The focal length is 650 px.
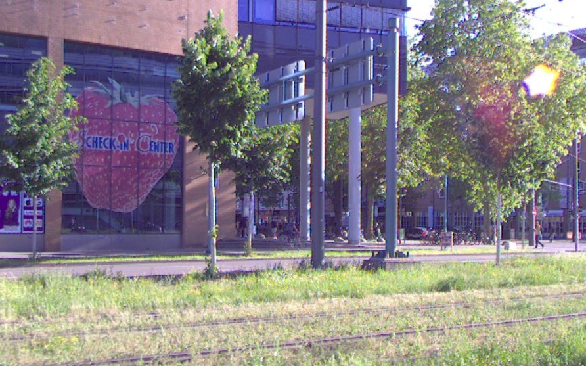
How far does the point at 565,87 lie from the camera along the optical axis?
151 feet

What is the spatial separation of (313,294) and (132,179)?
75.7 feet

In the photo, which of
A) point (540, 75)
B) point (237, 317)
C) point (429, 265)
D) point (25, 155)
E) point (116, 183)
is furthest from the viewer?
point (540, 75)

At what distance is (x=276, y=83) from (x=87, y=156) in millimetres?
12635

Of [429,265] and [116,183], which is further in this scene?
[116,183]

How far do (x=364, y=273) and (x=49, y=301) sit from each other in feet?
27.4

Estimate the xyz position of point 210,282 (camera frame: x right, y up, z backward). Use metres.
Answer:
(-1.79, -2.06, -13.84)

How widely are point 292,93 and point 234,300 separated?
13.3 meters

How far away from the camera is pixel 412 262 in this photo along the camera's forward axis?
1969cm

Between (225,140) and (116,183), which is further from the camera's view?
(116,183)

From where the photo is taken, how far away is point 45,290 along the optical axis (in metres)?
11.5

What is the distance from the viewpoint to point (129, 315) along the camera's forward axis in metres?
10.4

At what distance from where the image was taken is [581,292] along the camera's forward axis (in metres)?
15.3

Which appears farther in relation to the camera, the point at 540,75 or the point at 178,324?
the point at 540,75

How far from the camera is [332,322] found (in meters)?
10.3

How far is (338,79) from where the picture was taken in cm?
2311

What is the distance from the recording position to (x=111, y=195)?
111 ft

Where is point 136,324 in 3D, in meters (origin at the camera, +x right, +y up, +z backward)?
(-2.32, -2.01, -9.36)

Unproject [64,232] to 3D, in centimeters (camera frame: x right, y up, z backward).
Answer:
(-1183, -243, -3239)

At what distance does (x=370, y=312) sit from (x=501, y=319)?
2.13 meters

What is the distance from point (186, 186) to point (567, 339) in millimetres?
29366

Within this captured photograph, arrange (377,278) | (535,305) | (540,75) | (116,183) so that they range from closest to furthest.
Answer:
1. (535,305)
2. (377,278)
3. (116,183)
4. (540,75)

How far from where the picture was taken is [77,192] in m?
37.7
